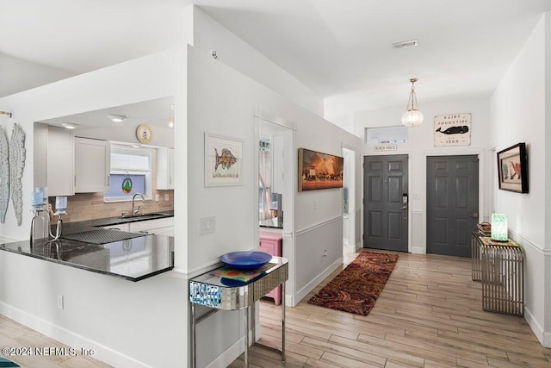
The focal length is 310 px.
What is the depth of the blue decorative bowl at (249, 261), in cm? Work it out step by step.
Opposite edges: (220, 258), (272, 258)
Physical size ≈ 39.7 cm
Size in the image = 272 - 220 = 52 px
Depth = focal length × physical size / size in the image = 310 × 39.7 / 52 = 236.7 cm
